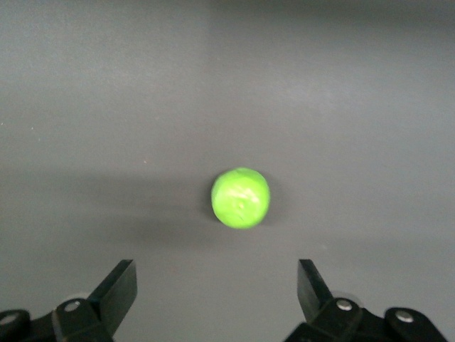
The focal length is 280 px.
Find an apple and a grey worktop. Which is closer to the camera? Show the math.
Apple: at (241, 197), depth ≈ 33.2 cm
Grey worktop: at (106, 107), depth ≈ 37.4 cm
Compare the depths: 33.2 < 37.4
Answer: apple
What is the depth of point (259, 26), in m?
0.353
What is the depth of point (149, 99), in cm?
37.1
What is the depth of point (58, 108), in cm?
37.4
